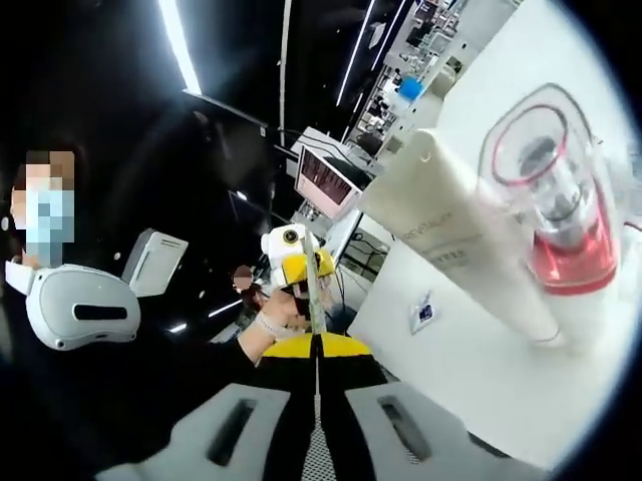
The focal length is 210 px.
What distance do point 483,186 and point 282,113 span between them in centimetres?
414.0

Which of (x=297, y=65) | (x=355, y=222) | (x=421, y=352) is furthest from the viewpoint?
(x=297, y=65)

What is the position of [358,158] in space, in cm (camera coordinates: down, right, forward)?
(-151.0, 72.9, 370.6)

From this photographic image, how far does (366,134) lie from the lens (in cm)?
331.0

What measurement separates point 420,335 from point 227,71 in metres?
2.838

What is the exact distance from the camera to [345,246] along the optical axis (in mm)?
549

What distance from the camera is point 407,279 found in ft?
1.239

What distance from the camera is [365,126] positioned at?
4867 millimetres

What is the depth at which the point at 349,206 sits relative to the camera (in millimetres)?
700

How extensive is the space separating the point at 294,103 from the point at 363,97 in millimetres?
2322

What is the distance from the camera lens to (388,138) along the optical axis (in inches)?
115.30

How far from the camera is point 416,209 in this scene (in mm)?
68

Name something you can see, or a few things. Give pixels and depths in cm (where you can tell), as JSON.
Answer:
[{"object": "small blue-and-white packet", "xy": [423, 315], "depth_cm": 26.6}, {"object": "white tube", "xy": [456, 241], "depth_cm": 6.4}, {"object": "clear bottle", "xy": [557, 200]}, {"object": "white tabletop", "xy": [470, 371], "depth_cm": 13.3}]

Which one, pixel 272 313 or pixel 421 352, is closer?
pixel 421 352

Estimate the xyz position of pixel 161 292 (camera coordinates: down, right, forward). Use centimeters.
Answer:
(81.6, -245.1, 251.6)

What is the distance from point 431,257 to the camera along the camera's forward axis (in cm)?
8.5

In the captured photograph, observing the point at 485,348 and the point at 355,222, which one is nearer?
the point at 485,348

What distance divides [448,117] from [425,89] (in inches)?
73.74
